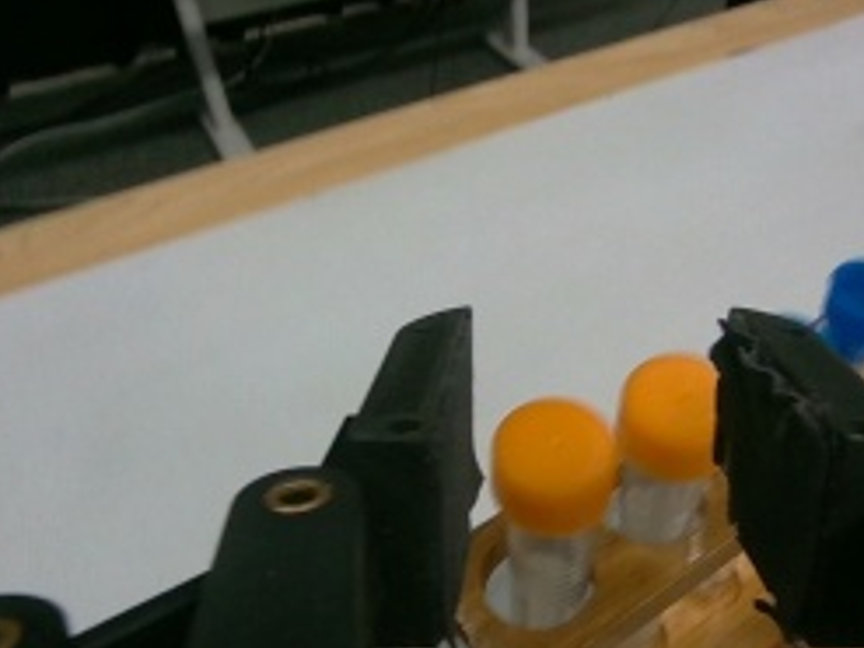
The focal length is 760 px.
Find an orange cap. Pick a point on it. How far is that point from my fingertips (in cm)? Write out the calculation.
Where the fingertips would meet: at (597, 391), depth ≈ 11.2 cm
Orange cap: at (550, 443), depth ≈ 12.3 cm
Ahead = object depth - fingertip depth = 12.3 - 11.2 = 1.1 cm
Right of the fingertips ≈ -0.7 cm
Down from the fingertips ≈ 0.9 cm
Distance = √(ahead² + right² + down²) = √(1.1² + (-0.7)² + 0.9²) = 1.6 cm
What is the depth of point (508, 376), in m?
0.307
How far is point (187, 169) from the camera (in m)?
1.591
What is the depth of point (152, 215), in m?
0.428
